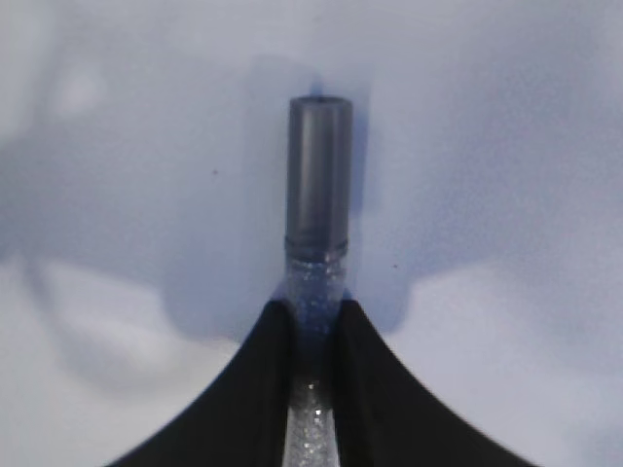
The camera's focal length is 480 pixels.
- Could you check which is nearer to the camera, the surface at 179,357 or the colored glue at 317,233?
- the colored glue at 317,233
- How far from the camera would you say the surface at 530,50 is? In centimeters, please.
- approximately 9.7 cm
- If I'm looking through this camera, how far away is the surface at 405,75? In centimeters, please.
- approximately 9.9 cm
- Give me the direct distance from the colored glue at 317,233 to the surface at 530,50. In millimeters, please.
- approximately 57 mm
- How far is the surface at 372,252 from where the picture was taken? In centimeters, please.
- approximately 11.4 cm
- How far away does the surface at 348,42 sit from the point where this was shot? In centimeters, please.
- approximately 9.7 cm
